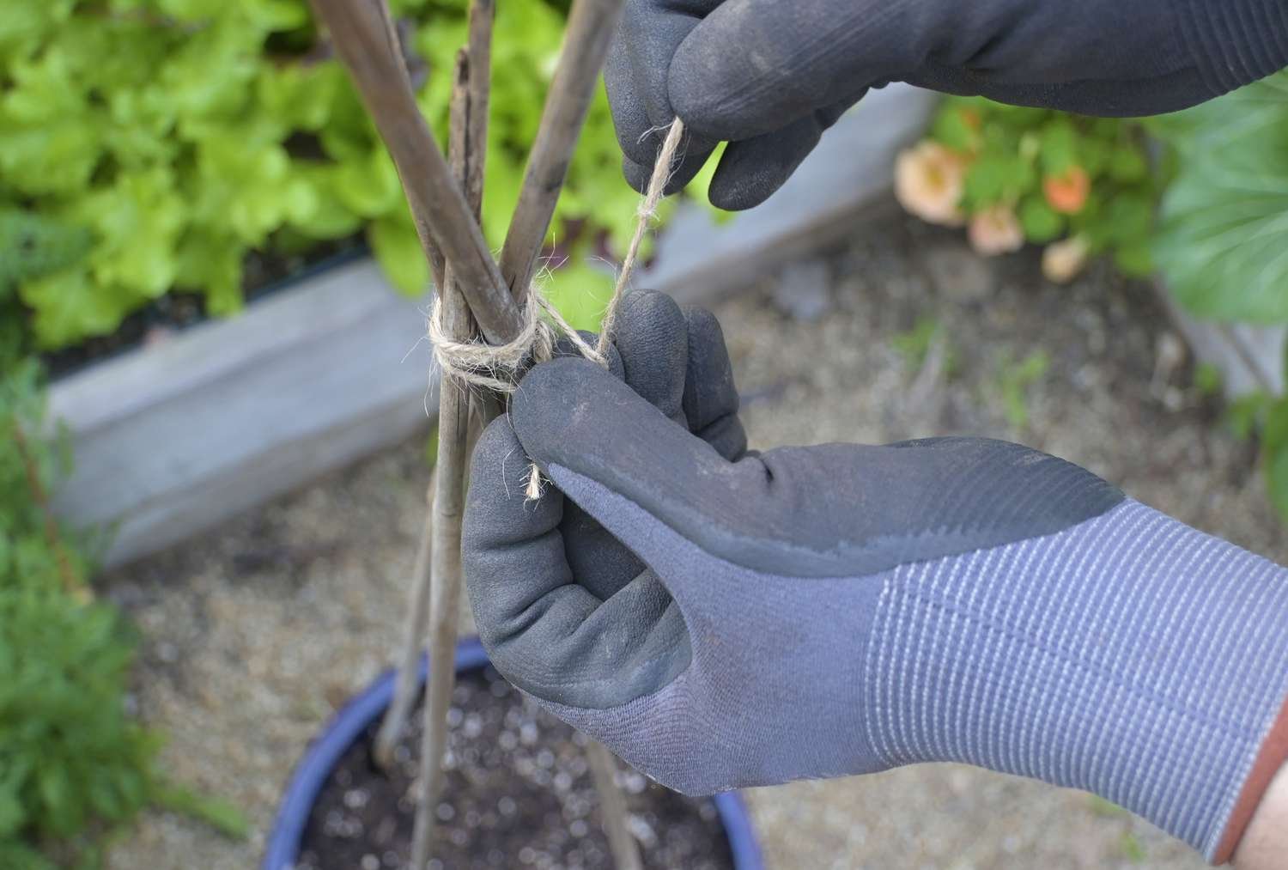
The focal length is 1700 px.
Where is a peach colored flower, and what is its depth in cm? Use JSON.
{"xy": [930, 183], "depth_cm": 135.9}
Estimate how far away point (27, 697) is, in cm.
106.0
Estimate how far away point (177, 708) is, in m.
1.26
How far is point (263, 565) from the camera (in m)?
1.31
